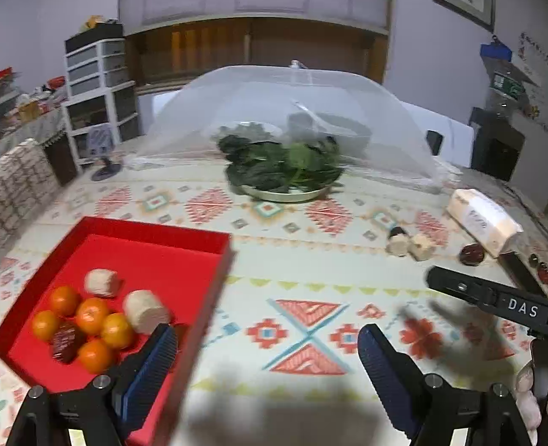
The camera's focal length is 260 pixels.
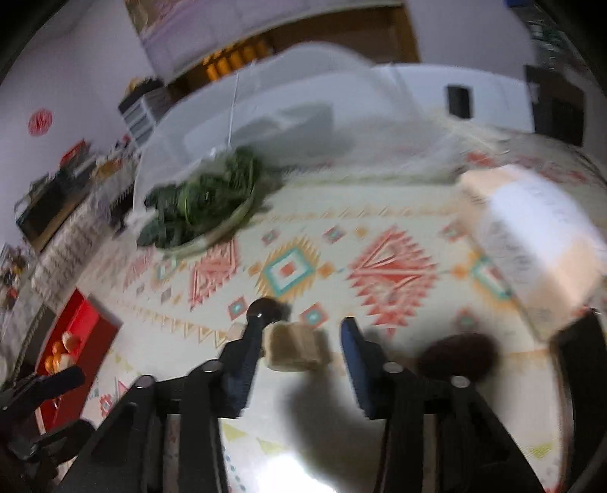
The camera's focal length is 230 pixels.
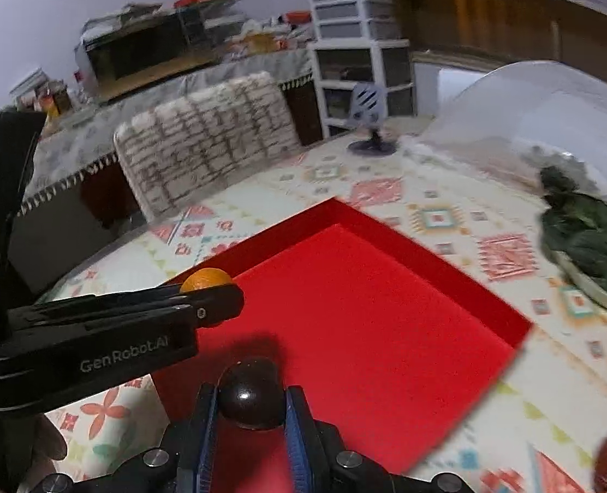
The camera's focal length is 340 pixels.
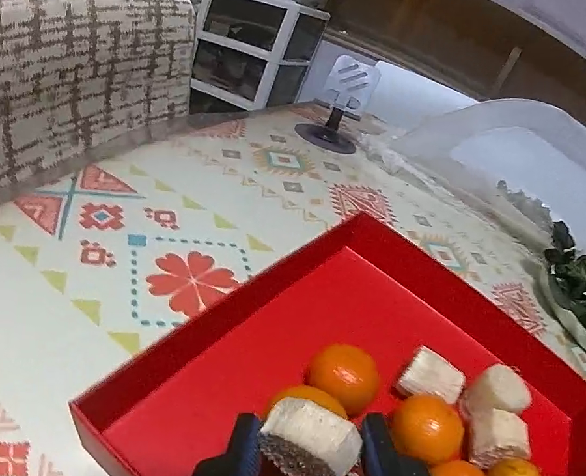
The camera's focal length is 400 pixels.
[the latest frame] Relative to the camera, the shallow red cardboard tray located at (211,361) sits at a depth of 18.2 cm.
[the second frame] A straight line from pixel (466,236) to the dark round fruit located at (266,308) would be 18.2 cm long.
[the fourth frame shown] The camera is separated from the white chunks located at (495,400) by 18.2 cm.
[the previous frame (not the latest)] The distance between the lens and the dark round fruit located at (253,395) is 10.8 cm.
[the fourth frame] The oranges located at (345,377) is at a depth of 16.7 cm.
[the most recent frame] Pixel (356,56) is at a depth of 146.4 cm.
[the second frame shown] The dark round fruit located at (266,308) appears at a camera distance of 16.2 cm.
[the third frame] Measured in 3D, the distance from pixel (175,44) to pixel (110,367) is 139.4 cm.
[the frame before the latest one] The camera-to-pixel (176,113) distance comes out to 59.9 cm.
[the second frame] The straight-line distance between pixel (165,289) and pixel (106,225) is 74.0 cm.
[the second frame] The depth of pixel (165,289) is 25.0 cm.
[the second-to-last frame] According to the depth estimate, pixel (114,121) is 100.6 cm from the camera.
